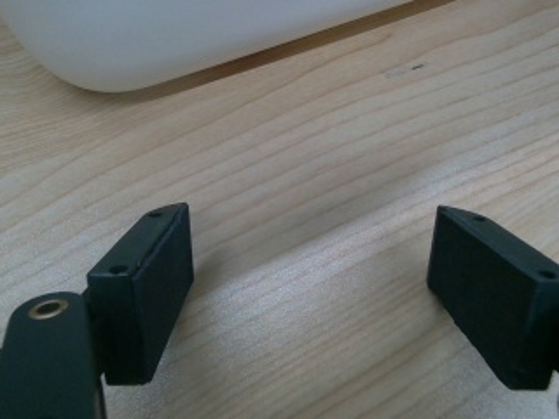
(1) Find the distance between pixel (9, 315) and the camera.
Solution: 4.0 inches.
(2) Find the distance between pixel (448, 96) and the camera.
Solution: 5.7 inches.
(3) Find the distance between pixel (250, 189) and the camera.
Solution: 4.8 inches.
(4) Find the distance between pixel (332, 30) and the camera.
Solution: 6.4 inches.
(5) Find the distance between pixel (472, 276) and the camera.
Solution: 3.0 inches.
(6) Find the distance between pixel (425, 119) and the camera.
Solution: 5.4 inches.
